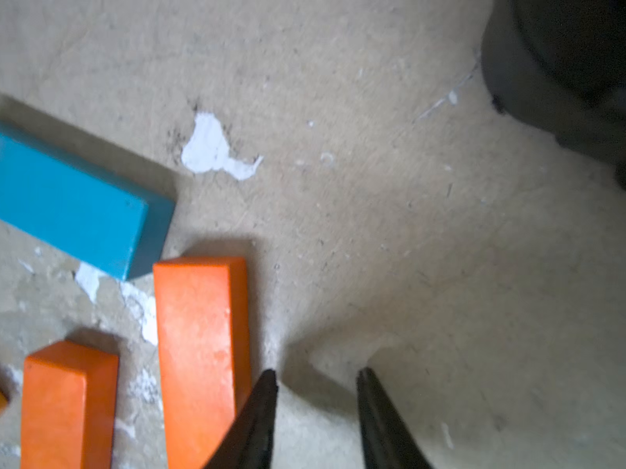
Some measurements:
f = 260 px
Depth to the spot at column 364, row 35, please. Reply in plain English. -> Along the camera's viewing axis, the spot at column 364, row 35 is 8.8 centimetres out.
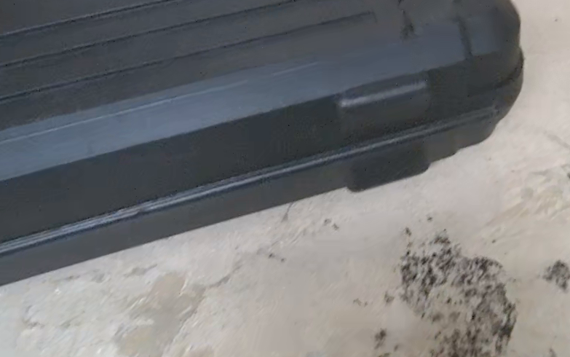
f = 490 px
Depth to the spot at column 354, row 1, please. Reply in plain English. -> Along the camera's viewing axis, the spot at column 354, row 1 is 20.2 centimetres out.
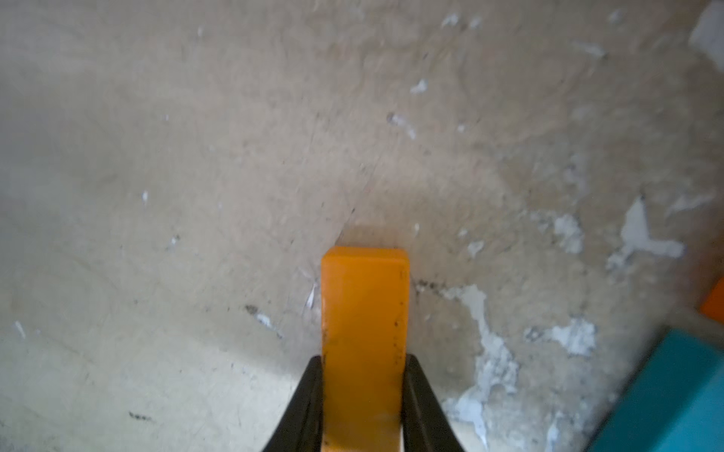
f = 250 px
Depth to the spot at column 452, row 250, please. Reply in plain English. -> Along the camera's viewing axis, the spot at column 452, row 250 is 8.9 centimetres out.
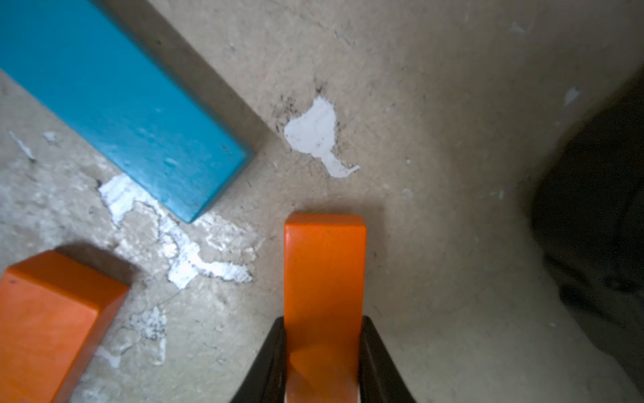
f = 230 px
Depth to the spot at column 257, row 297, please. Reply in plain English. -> Along the camera's viewing axis, the spot at column 257, row 297 is 9.5 centimetres out.
